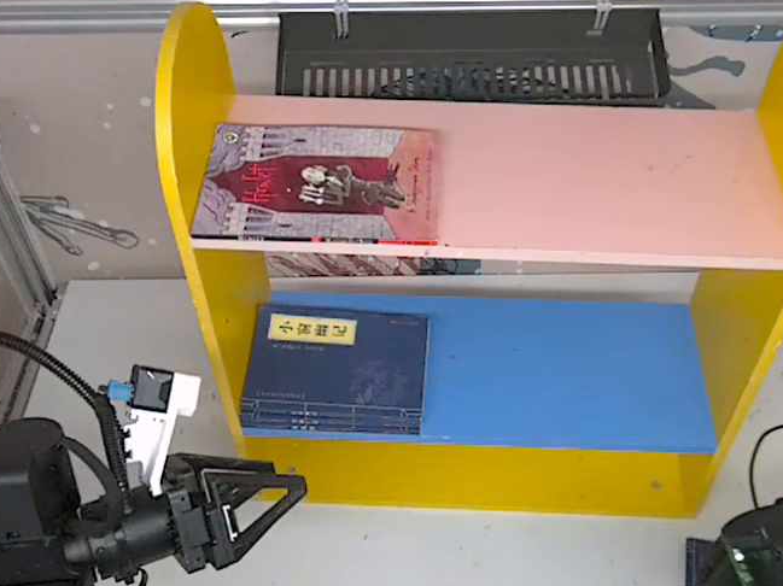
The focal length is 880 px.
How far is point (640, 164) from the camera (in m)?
0.762
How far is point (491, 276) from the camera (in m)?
1.254
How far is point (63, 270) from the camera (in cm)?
124.6
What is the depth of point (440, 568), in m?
0.952
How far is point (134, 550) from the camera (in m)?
0.620
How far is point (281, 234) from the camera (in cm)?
69.6
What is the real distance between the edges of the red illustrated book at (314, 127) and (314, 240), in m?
0.121
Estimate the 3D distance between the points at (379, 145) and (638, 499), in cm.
50.5
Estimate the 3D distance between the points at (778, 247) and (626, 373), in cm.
27.4
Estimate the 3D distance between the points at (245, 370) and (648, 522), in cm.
47.5
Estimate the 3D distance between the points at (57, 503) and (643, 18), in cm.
75.1
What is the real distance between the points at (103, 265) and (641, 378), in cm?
76.3
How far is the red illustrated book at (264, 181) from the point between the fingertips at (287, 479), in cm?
24.8
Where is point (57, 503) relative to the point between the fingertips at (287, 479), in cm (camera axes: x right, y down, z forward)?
-13.6, 0.0, -11.4
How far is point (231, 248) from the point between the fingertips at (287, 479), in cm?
19.0
